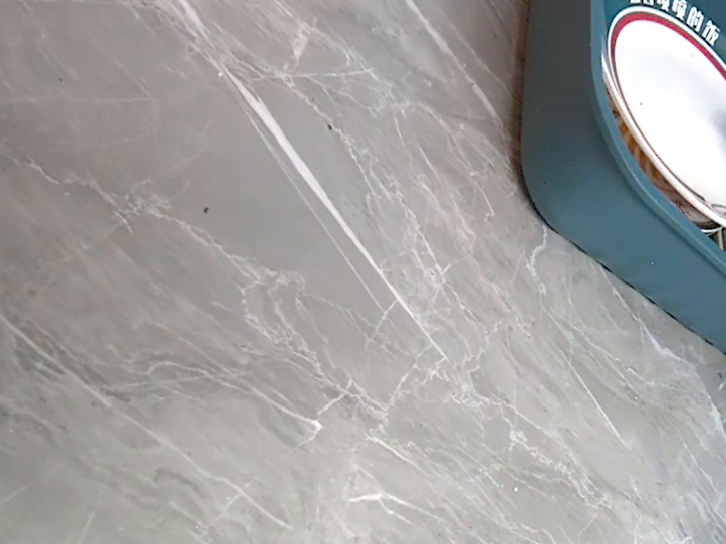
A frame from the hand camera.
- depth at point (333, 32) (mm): 331
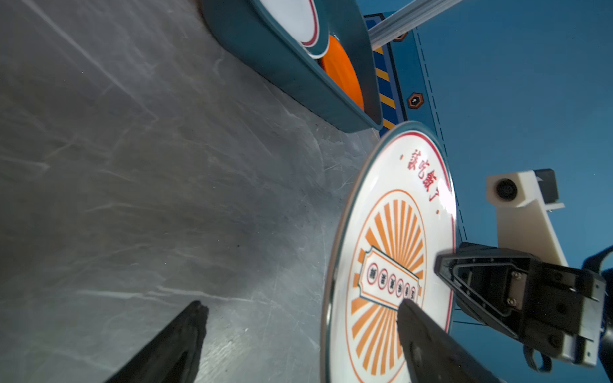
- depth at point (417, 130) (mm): 140
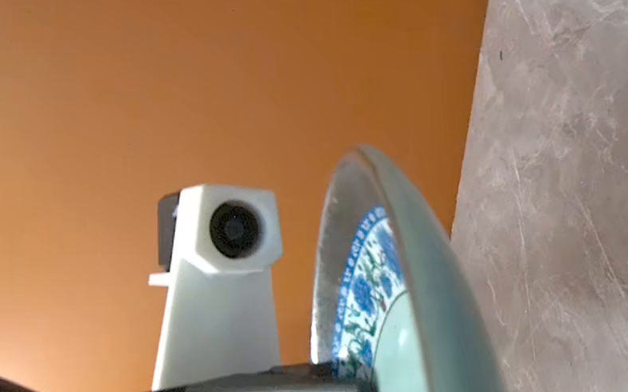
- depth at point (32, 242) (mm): 684
